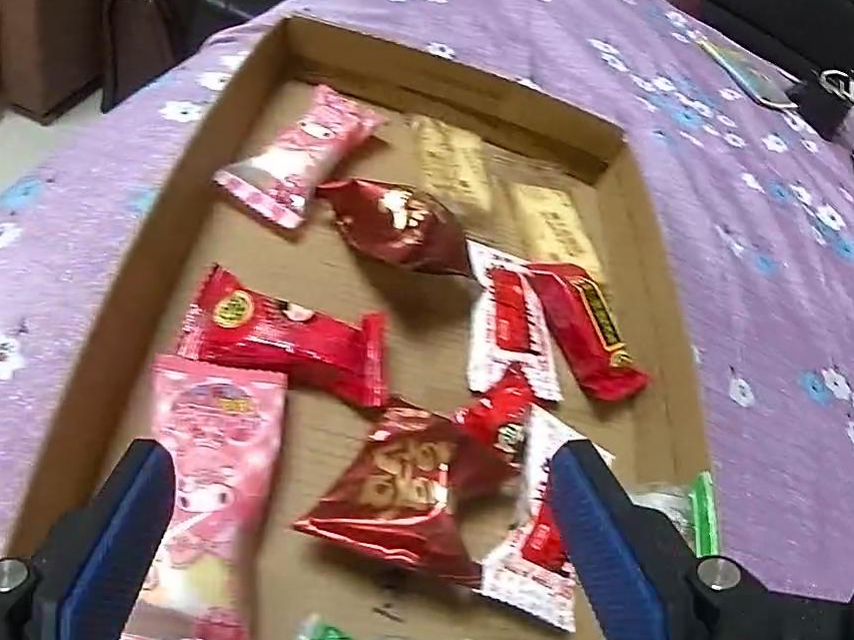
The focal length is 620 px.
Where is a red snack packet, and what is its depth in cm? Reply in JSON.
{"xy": [236, 326], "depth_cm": 19.9}
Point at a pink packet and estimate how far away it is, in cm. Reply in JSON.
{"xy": [280, 181], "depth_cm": 25.0}
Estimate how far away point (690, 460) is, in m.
0.202
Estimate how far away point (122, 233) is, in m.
0.234
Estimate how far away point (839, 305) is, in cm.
34.3
